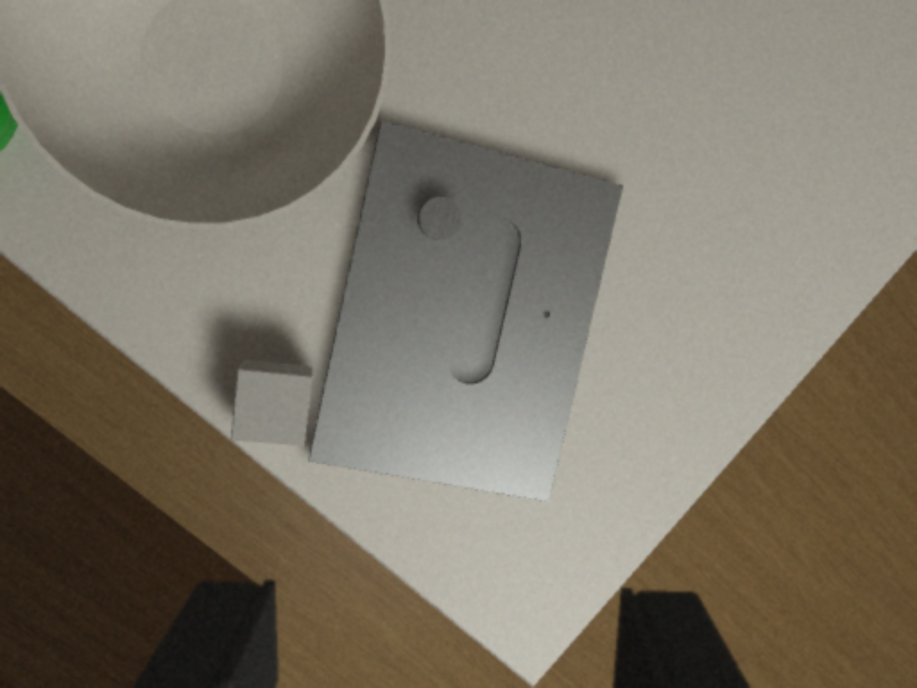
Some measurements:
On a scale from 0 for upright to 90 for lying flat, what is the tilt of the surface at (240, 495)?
90 degrees
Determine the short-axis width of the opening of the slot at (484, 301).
31 mm
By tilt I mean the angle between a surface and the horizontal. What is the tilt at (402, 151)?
0 degrees
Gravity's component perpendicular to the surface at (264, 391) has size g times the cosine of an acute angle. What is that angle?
0 degrees
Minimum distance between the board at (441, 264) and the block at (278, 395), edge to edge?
6 mm
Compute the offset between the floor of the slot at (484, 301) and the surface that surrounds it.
5 mm
